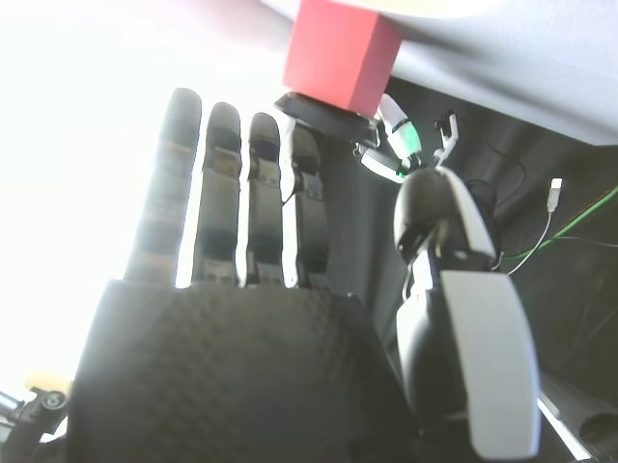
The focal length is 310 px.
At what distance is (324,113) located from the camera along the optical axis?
341 millimetres

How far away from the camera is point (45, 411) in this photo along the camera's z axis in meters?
0.280

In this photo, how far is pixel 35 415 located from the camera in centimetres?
28.0

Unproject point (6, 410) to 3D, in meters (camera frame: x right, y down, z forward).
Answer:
(-0.323, 0.172, 0.301)

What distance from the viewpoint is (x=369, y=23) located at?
11.62 inches

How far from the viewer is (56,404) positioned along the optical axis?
0.286 m

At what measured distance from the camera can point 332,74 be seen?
0.328 meters

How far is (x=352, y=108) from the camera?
13.25 inches

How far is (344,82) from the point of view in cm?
32.2

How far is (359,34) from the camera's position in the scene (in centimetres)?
30.2
